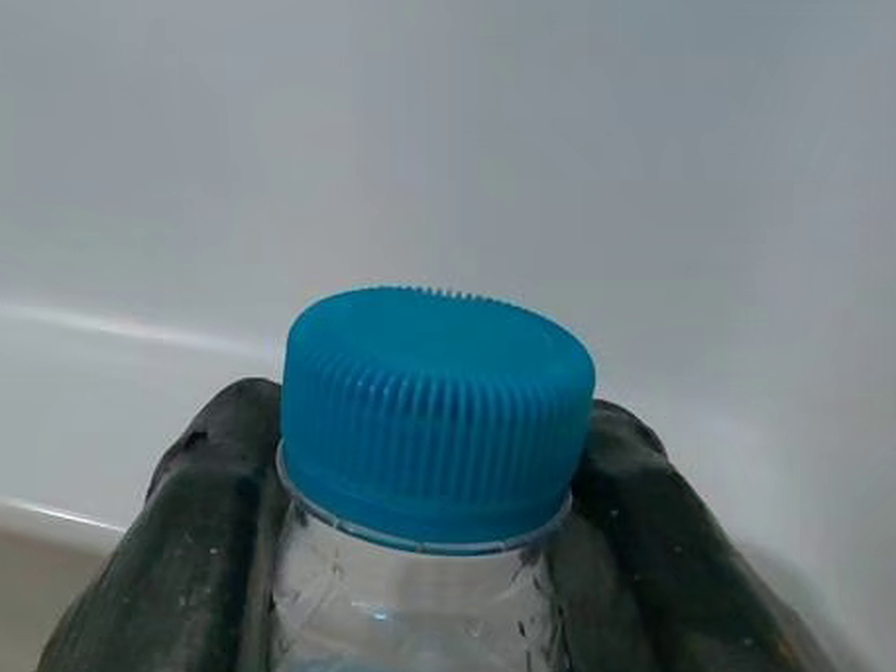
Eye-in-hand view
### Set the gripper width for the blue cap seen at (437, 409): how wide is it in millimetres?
28 millimeters.

